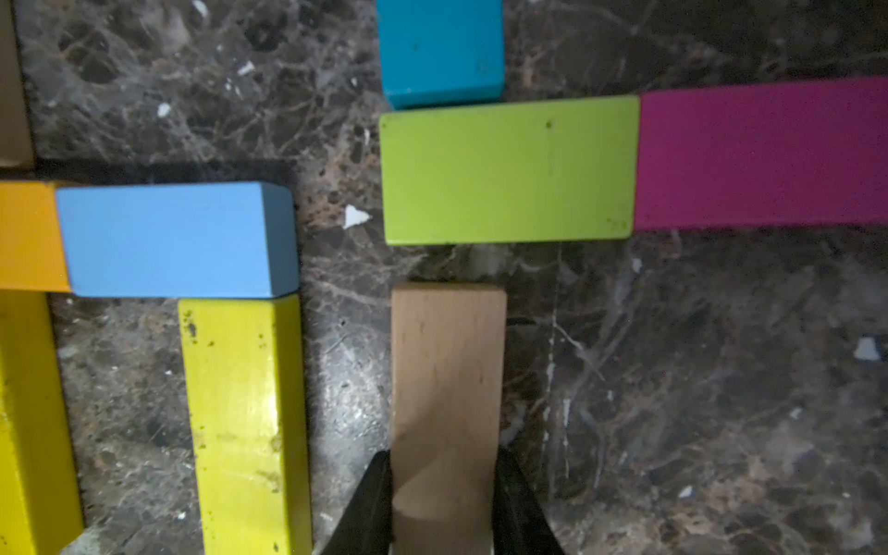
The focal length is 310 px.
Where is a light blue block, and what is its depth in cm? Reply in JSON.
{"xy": [205, 239], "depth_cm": 8.4}
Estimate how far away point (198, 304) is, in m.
0.088
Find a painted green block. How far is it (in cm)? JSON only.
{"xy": [497, 172], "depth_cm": 7.5}
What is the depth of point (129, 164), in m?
0.098
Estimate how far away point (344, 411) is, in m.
0.102
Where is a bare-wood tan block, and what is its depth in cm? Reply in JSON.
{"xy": [448, 320], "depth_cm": 7.9}
